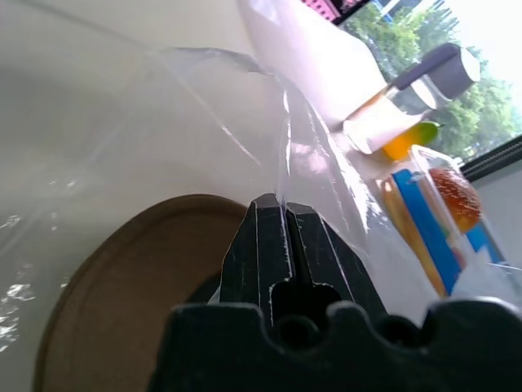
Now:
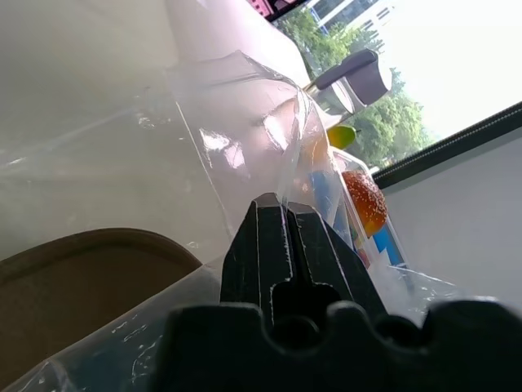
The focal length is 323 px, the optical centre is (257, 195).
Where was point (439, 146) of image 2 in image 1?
out of view
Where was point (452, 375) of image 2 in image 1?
on the gripper
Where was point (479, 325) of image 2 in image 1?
on the gripper
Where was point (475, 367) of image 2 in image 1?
on the gripper
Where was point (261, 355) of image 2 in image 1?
on the gripper
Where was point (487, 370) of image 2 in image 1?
on the gripper
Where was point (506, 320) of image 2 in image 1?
on the gripper
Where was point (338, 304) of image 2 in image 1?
on the gripper
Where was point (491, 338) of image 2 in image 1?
on the gripper
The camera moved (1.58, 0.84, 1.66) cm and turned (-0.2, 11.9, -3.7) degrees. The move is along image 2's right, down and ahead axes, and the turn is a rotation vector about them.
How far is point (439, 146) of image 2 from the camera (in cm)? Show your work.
Same point in image 1: out of view, so can't triangulate
Depth by eye ≈ 64.9 cm
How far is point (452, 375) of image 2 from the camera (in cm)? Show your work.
Same point in image 1: it moves with the camera, so can't triangulate
Depth by eye ≈ 4.5 cm
